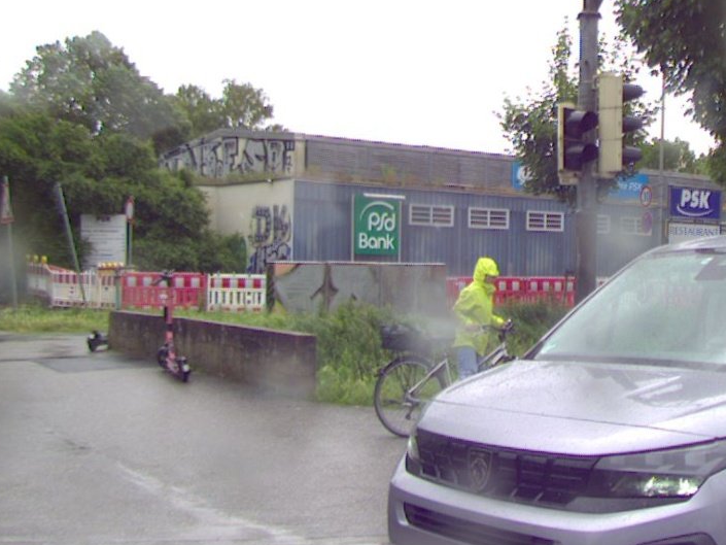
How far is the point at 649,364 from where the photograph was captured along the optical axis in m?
3.88

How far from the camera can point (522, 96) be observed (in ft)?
74.2

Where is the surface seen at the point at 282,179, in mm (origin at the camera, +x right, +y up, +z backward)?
(-2712, 3099, -36320)

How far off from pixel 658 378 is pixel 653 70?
1310cm

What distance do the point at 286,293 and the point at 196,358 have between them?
6.23 m

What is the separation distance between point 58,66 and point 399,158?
33.8 m

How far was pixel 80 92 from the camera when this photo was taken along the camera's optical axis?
61.7 metres

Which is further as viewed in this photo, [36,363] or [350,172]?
[350,172]

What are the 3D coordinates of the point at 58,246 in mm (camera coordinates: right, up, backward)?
(-9750, 789, -34449)

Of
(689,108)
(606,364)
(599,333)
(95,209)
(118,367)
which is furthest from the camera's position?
(95,209)

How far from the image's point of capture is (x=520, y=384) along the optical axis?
400 centimetres

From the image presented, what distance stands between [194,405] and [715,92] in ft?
32.1

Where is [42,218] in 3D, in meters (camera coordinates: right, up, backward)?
(-10.18, 1.67, -34.39)

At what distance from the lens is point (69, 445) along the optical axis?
883 cm

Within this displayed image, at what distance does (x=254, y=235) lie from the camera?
38031mm

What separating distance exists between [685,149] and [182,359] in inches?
2479

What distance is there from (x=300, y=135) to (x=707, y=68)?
2557 cm

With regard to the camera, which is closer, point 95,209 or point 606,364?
point 606,364

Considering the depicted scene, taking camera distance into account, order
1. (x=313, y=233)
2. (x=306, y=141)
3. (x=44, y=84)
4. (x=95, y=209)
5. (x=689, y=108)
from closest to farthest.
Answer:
(x=689, y=108)
(x=95, y=209)
(x=313, y=233)
(x=306, y=141)
(x=44, y=84)

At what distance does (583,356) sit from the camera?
167 inches

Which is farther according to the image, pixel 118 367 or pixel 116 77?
pixel 116 77

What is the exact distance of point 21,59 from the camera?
6646 cm

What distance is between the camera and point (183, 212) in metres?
35.5
